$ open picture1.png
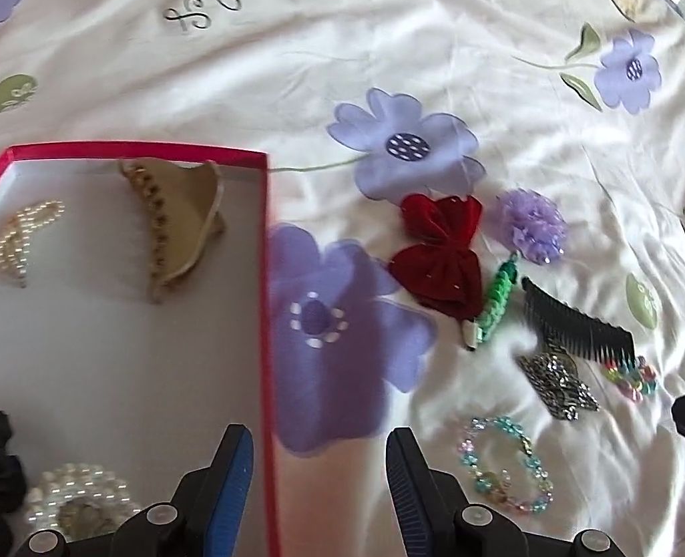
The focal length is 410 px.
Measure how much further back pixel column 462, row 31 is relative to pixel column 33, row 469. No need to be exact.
0.31 meters
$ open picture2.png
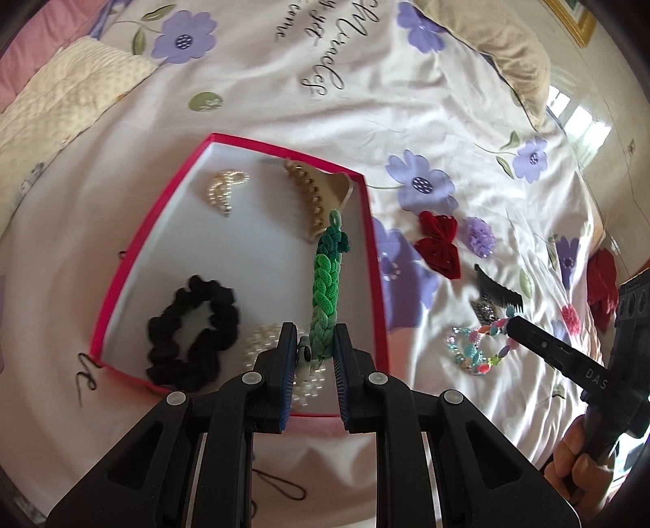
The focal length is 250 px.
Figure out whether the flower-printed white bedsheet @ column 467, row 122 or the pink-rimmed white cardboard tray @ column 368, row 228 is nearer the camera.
The pink-rimmed white cardboard tray
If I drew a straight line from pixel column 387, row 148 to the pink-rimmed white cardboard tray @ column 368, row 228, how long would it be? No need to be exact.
0.23 meters
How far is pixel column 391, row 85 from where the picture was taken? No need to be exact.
0.38 meters
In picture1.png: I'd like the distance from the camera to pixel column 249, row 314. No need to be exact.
0.23 meters
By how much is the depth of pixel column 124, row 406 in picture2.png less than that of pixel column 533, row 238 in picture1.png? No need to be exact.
0.23 meters
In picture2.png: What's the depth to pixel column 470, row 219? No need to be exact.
0.38 meters
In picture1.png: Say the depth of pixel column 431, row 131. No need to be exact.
0.41 meters
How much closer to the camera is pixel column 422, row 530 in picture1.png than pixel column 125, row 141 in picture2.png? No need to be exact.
0.16 meters
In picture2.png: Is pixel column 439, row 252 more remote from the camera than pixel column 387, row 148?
No
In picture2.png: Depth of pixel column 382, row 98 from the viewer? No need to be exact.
0.40 meters
